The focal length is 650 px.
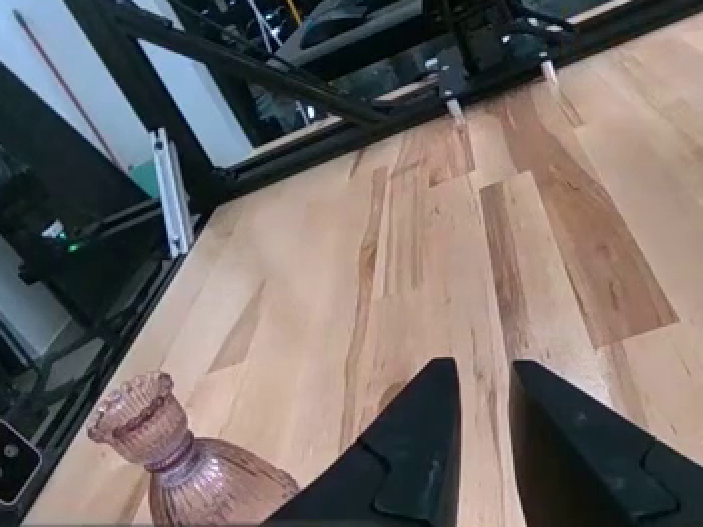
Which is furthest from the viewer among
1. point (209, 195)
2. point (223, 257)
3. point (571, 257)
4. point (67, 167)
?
point (67, 167)

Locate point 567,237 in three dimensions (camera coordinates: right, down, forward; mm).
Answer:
(139, -17, 404)

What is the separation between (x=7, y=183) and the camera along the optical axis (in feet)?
2.74

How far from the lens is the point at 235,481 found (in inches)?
12.03

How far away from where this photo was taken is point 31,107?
10.126 feet

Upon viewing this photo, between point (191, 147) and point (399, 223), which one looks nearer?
point (399, 223)

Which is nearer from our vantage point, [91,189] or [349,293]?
[349,293]

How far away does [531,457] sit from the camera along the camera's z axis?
0.09 m

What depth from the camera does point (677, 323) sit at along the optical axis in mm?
300

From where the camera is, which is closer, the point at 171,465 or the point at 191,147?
the point at 171,465

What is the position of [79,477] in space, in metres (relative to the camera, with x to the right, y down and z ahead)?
(-0.174, 0.138, 0.439)

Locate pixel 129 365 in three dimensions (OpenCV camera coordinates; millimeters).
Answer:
(-176, 82, 544)

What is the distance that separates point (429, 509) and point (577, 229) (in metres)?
0.38

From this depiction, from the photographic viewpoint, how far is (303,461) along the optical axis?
347 millimetres

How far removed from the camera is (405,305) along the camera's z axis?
16.84 inches

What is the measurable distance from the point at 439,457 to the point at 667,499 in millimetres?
23

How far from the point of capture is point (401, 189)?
1.955 ft

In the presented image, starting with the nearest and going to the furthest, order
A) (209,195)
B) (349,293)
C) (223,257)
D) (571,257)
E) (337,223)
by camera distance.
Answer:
(571,257) < (349,293) < (337,223) < (223,257) < (209,195)

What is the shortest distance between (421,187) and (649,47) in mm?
278

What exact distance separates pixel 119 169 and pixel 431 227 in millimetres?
3370

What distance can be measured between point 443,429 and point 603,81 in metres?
0.60

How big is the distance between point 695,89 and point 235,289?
41.8cm

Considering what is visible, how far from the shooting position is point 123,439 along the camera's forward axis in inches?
10.71
